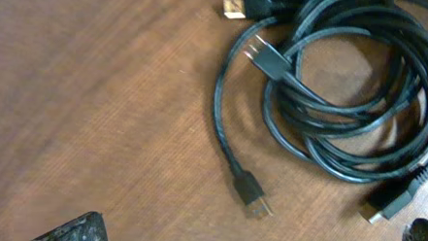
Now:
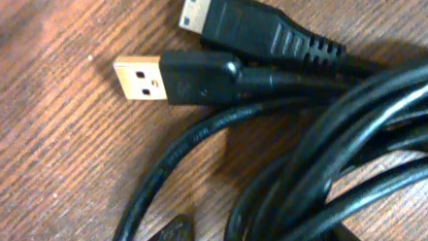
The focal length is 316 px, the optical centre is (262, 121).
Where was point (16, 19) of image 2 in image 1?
[171, 3]
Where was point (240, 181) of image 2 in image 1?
hidden
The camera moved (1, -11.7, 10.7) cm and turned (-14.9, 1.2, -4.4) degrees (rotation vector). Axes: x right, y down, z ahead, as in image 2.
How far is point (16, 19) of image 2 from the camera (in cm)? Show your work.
In image 1: (171, 3)
Lens distortion: too large to triangulate
Estimated depth ≈ 9.1 cm
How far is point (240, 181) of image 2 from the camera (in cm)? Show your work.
In image 1: hidden, so can't triangulate
Estimated depth ≈ 10.0 cm
